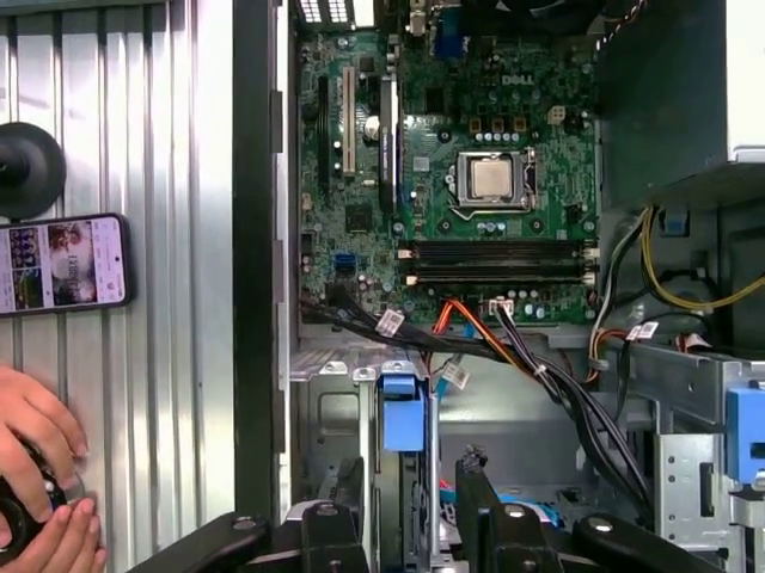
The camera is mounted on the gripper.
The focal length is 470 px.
Q: The motherboard @ (450,143) doesn't move. Which direction in the frame, up or down, does the phone have to travel to reach it?
(A) up
(B) down
A: (A) up
Q: In the wrist camera image, does the motherboard @ (450,143) need to be moved right or left to be at the phone?
(A) left
(B) right
A: (A) left
Q: Is the blue bracket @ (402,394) narrow enough for the fingers, given they open to 9 millimetres?
(A) No
(B) Yes
A: (A) No
Q: Is the blue bracket supposed to come closer to the camera or go farther from the camera to get to the motherboard @ (450,143)?
(A) closer
(B) farther
A: (B) farther
